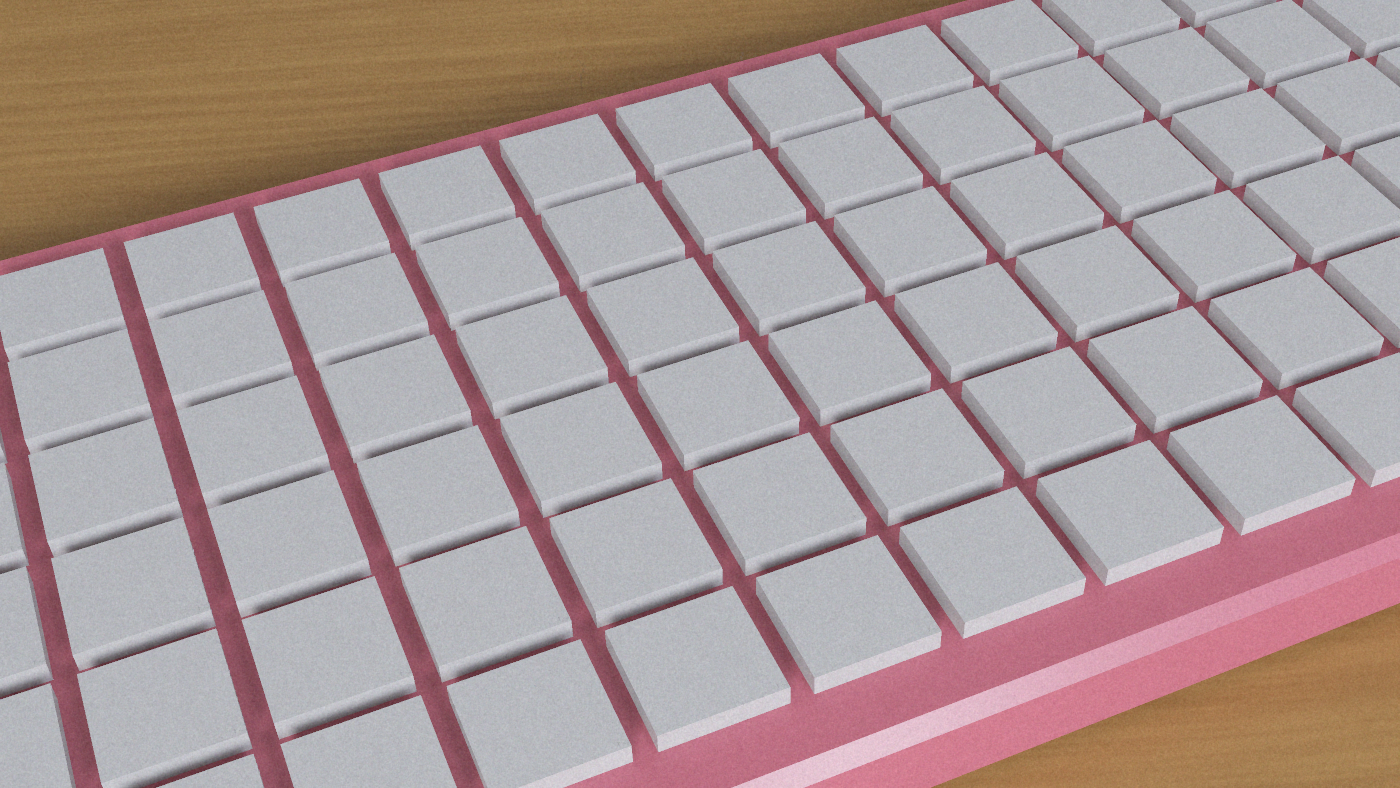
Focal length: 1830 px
1. Which is farther out, the point at (924, 615) or the point at (1386, 60)? Use a full sentence.
Of the two, the point at (924, 615) and the point at (1386, 60), the farther is the point at (1386, 60).
2. How far away from the viewer does the point at (1176, 229) sit? Use a full sentence.
The estimated depth of the point at (1176, 229) from the camera is 259 mm.
3. From the camera, how far is the point at (1289, 633)? Use a full sentence.
The distance between the lens and the point at (1289, 633) is 222 mm.
